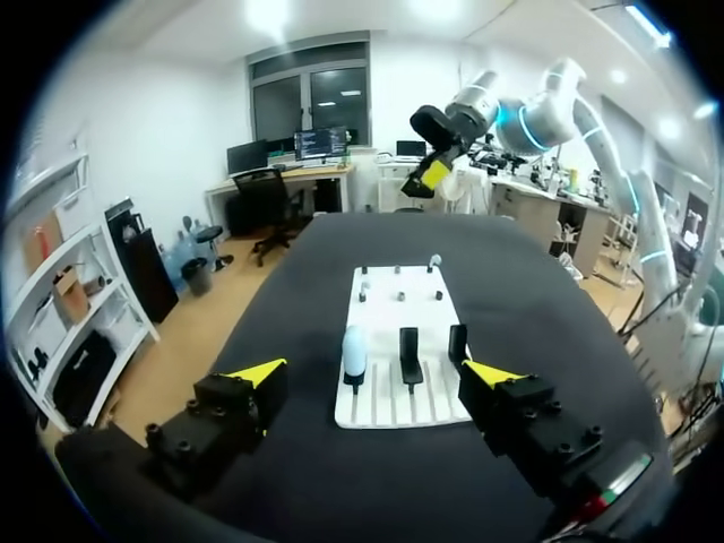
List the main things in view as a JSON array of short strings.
["robot arm", "gripper fingers", "dark table", "white board", "shelving unit", "office chair", "desk", "monitors", "window", "bin"]
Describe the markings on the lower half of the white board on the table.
Parallel lengthwise grooves
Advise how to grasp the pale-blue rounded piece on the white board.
Close the jaws gently around its sides, keeping clear of the black upright piece next to it.
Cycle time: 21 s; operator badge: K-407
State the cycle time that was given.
The cycle time is 21 s.
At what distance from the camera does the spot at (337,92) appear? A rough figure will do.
roughly 2.20 m
